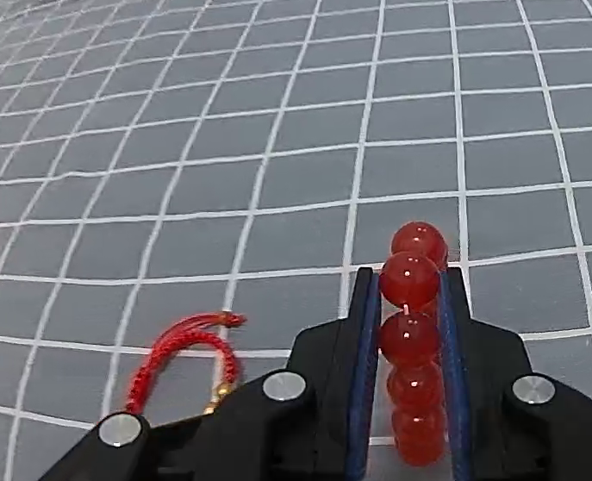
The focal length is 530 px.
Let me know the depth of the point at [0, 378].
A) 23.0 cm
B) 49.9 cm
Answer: A)
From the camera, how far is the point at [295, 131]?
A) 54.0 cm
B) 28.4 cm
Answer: B)
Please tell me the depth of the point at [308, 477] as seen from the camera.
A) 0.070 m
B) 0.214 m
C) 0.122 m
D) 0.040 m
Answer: A)
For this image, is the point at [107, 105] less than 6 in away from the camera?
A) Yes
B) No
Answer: B)
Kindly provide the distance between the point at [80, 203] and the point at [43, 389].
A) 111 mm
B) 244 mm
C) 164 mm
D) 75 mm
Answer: A)
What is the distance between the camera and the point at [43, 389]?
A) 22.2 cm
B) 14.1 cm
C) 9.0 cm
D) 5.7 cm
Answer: A)
